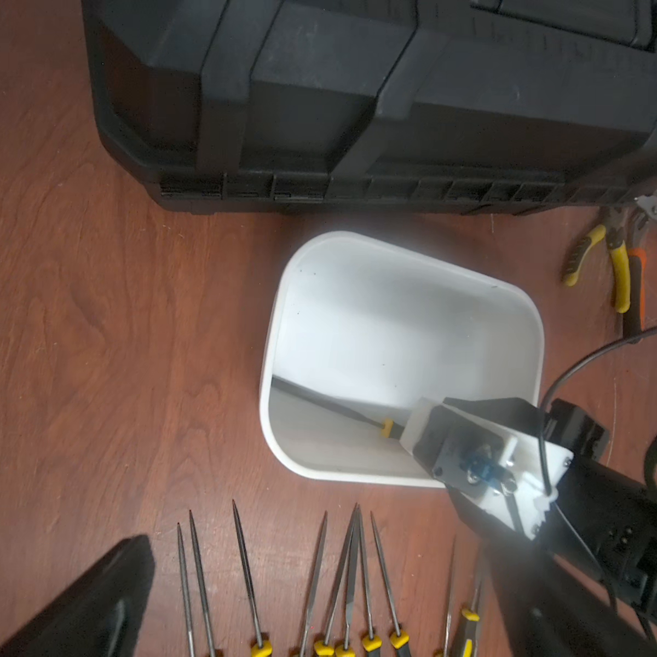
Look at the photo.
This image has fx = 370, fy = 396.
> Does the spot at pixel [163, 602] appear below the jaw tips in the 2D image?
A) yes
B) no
A) yes
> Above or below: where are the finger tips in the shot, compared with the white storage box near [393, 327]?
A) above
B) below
B) below
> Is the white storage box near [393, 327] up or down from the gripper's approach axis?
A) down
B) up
A) down
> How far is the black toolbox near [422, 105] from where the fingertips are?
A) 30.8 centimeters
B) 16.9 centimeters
B) 16.9 centimeters
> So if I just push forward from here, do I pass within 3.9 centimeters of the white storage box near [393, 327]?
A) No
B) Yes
A) No
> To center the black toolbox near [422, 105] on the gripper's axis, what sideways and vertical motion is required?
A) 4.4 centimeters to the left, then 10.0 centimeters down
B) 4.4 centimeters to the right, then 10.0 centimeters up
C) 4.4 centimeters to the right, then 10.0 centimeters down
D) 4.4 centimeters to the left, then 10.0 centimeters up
B) 4.4 centimeters to the right, then 10.0 centimeters up
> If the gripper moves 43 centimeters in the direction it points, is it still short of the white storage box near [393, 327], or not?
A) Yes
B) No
B) No
